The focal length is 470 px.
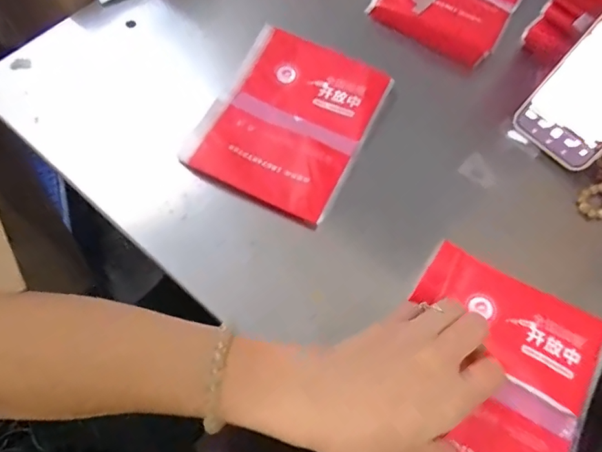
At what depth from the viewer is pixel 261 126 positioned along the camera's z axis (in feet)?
1.311

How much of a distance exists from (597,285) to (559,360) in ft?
0.332

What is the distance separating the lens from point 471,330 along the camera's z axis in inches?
11.60

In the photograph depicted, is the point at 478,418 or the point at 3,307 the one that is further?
the point at 478,418

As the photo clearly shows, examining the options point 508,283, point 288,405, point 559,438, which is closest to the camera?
point 288,405

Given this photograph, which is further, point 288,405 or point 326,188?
point 326,188

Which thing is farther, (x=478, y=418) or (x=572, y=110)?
(x=572, y=110)

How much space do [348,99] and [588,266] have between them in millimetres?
247

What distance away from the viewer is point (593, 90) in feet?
1.248

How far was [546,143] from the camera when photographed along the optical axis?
1.311ft

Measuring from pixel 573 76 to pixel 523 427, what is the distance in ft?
0.917

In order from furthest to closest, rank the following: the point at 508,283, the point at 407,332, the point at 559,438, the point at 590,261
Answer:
the point at 590,261
the point at 508,283
the point at 559,438
the point at 407,332

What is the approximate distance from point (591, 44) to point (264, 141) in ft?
0.905

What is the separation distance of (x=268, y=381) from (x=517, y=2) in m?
0.459

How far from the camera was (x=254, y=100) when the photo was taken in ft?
1.338

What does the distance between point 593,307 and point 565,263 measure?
0.133 feet

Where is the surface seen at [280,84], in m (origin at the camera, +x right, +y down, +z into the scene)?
(-0.018, -0.126, 0.417)

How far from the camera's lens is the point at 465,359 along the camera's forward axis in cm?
28.0

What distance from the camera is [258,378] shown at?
239mm

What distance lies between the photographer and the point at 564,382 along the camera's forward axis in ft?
1.045

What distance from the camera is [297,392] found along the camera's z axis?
0.241 metres

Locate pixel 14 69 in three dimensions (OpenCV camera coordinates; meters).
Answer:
(-0.262, -0.143, 0.426)

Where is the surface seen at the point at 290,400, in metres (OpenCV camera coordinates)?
(-0.005, 0.089, 0.239)
